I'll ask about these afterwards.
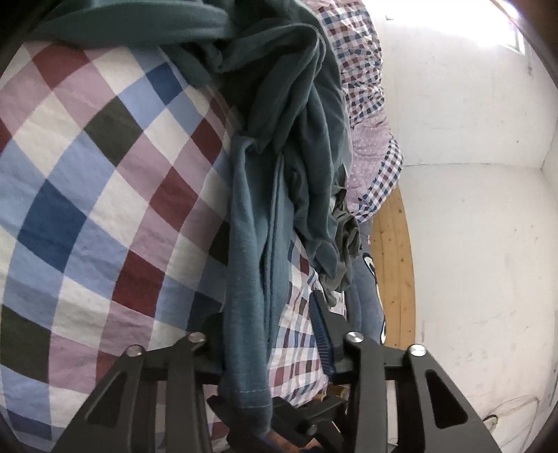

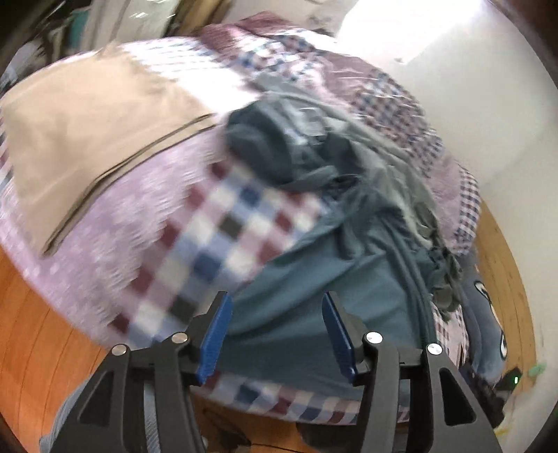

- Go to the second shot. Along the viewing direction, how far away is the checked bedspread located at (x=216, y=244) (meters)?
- 0.202 metres
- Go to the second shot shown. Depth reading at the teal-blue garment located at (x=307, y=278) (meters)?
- 0.234 metres
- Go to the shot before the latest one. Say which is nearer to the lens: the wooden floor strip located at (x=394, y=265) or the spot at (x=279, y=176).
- the spot at (x=279, y=176)
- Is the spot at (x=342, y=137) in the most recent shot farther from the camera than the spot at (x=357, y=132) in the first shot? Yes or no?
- no
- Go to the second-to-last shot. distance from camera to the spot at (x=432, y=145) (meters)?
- 1.181 metres
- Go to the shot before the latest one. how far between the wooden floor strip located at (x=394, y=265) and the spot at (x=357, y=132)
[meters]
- 0.782 metres
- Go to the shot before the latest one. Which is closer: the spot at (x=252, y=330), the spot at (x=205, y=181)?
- the spot at (x=252, y=330)
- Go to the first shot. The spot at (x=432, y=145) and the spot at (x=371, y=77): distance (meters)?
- 0.975 metres
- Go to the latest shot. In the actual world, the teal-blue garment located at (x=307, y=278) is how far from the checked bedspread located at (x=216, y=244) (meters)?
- 0.105 metres
